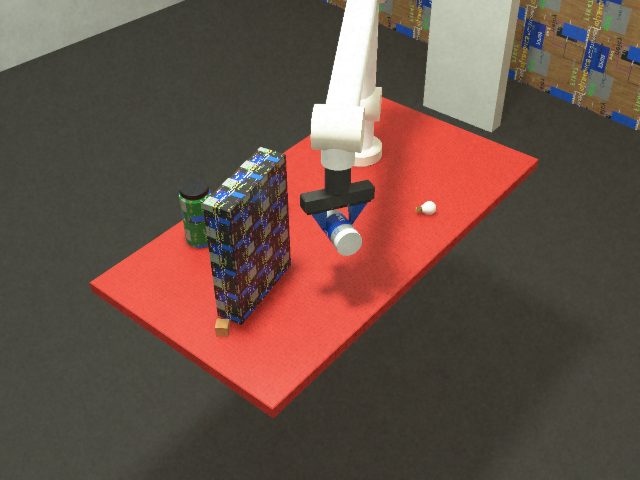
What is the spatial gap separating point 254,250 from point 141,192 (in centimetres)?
192.3

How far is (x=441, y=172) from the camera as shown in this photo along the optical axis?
1969 millimetres

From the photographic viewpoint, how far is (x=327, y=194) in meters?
1.510

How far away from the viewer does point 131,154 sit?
3553mm

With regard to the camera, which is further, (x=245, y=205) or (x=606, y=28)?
(x=606, y=28)

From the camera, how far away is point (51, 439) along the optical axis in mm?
2410

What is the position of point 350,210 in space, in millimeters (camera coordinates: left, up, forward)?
(-60, 58, 1560)

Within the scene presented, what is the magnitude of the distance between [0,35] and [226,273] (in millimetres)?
3121

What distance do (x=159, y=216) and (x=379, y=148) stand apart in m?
1.469

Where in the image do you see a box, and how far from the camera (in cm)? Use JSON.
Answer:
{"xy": [248, 234], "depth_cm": 149.0}

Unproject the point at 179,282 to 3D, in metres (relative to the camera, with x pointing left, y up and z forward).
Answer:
(0.296, -0.090, 1.681)

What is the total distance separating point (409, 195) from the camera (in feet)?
6.233

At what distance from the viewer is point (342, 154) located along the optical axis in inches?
56.97

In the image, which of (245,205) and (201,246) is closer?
(245,205)

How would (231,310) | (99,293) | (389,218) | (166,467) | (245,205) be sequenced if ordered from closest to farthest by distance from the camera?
(245,205) → (231,310) → (99,293) → (389,218) → (166,467)

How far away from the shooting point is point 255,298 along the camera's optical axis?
1.605 m

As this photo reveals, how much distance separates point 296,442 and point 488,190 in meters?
0.992

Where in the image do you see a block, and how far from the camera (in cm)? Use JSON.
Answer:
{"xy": [222, 327], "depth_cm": 154.8}

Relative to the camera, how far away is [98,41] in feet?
14.382
